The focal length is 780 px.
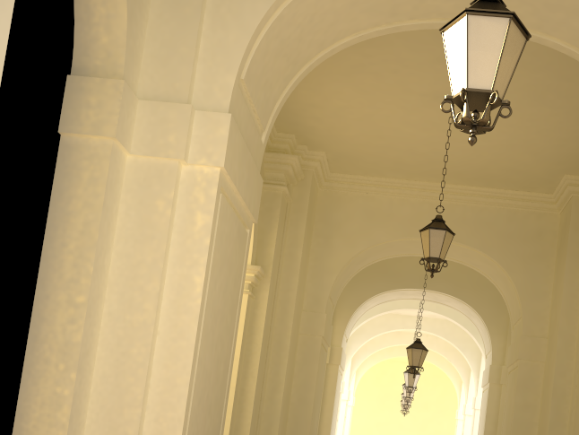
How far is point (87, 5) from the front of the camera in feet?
20.3

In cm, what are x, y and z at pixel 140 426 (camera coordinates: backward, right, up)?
(-567, -111, -152)

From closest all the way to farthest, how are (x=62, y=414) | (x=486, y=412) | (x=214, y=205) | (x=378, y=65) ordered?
(x=62, y=414), (x=214, y=205), (x=378, y=65), (x=486, y=412)

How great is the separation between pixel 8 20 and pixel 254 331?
390 inches

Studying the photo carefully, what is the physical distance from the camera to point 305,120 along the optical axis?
1291cm

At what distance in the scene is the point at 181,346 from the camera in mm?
5883

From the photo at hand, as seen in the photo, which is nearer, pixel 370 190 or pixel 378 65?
pixel 378 65

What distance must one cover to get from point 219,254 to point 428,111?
6364mm

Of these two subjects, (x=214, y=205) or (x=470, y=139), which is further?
(x=214, y=205)

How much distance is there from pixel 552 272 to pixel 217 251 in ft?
31.0

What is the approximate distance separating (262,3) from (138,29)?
3.22 ft

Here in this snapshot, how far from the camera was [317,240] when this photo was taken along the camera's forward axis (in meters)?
14.8

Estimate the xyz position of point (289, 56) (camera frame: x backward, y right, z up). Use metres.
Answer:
(-7.39, 0.01, 1.39)

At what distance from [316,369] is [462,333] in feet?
47.1

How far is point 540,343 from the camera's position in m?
13.7

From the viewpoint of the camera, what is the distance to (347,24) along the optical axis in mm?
7605

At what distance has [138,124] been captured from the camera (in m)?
6.30

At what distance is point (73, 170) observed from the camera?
5.96 m

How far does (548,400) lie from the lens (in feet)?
41.9

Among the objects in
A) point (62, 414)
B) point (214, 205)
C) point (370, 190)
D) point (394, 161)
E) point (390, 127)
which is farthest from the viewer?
point (370, 190)

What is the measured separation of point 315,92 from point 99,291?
22.0 feet

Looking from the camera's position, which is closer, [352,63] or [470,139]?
[470,139]

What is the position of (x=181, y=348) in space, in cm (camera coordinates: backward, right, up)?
(-588, -81, -97)
